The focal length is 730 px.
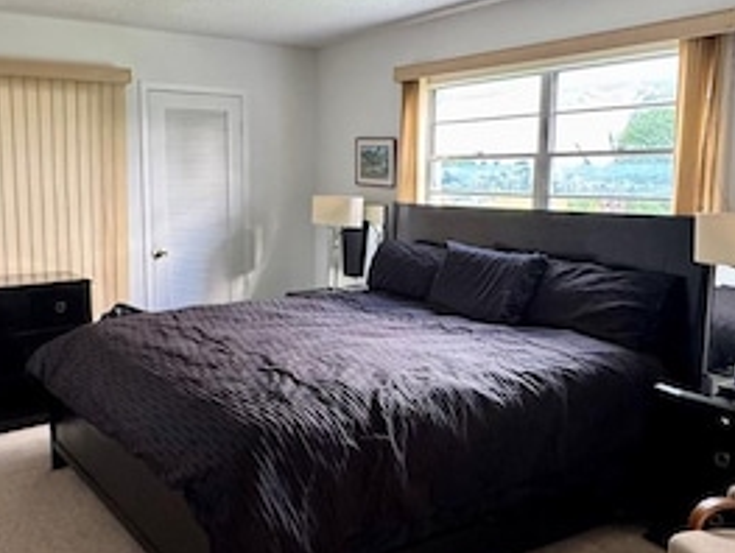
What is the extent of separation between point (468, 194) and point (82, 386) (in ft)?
9.08

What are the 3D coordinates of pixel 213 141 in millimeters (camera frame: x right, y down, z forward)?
(-1162, -1009, 5347)

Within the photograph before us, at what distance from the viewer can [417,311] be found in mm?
3974

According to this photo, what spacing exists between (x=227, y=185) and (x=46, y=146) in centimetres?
137

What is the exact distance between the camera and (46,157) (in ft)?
14.8

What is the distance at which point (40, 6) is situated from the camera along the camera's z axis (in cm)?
416

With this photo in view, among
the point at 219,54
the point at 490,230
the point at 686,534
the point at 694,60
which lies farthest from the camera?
the point at 219,54

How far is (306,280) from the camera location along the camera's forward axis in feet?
19.5

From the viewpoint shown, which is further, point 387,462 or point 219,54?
point 219,54

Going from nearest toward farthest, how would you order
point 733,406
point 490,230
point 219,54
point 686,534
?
point 686,534 < point 733,406 < point 490,230 < point 219,54

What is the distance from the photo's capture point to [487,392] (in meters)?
2.53

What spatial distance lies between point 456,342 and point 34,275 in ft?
9.08

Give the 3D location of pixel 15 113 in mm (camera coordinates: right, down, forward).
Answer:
(-2187, -1011, 4362)

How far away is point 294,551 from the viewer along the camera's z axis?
1973 millimetres

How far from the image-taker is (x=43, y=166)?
4.52m

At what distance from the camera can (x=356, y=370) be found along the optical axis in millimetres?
2627

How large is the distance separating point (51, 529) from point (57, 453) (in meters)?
0.62

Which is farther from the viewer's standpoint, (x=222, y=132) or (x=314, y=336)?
(x=222, y=132)

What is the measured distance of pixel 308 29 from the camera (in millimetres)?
4999

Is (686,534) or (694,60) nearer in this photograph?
(686,534)

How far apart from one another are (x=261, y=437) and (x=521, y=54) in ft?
9.52

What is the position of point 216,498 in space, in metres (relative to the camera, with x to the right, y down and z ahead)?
(-0.41, 0.60, 1.95)

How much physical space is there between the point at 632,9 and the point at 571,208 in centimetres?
106
